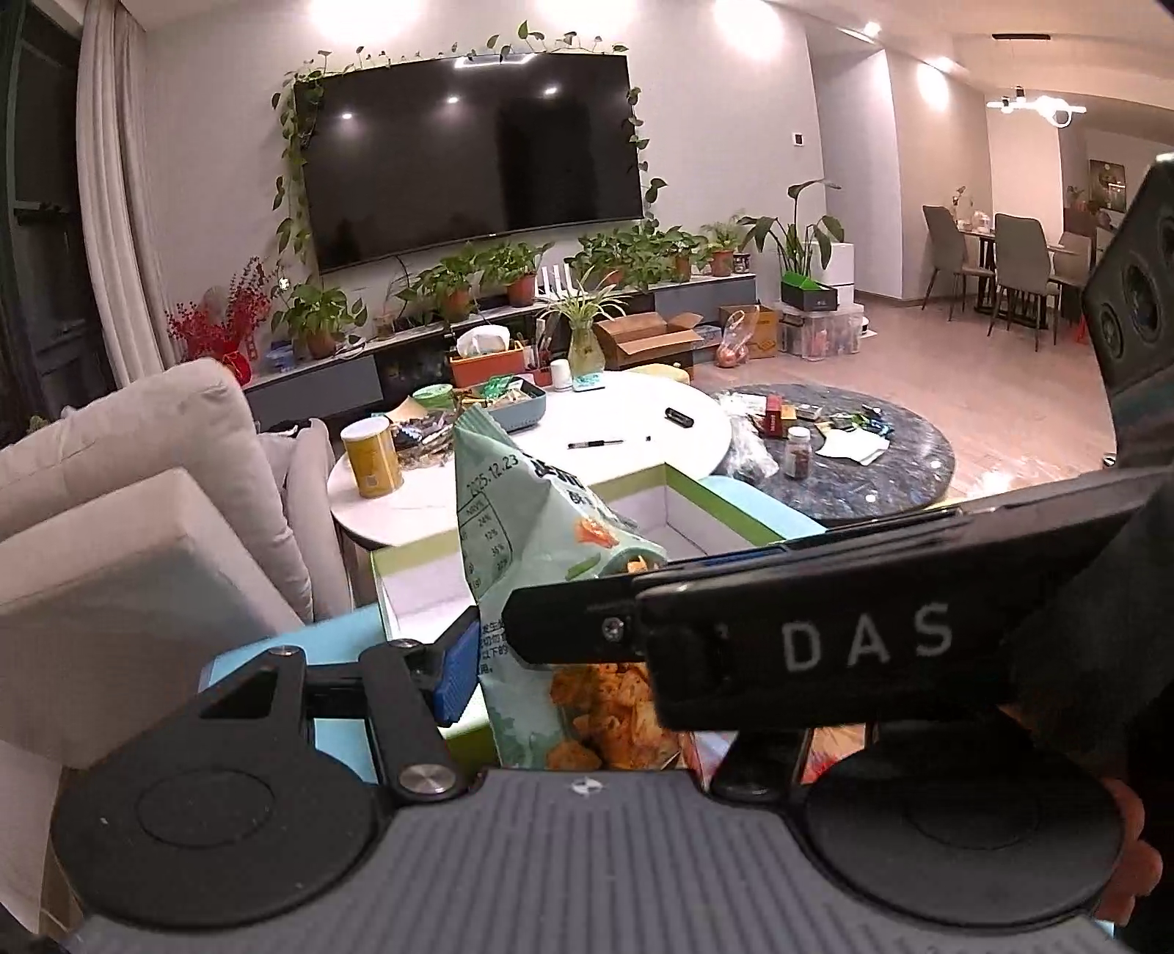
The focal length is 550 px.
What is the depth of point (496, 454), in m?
0.144
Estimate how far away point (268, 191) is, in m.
1.790
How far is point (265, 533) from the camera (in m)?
0.513
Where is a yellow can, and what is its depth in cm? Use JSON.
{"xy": [368, 445], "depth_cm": 83.3}
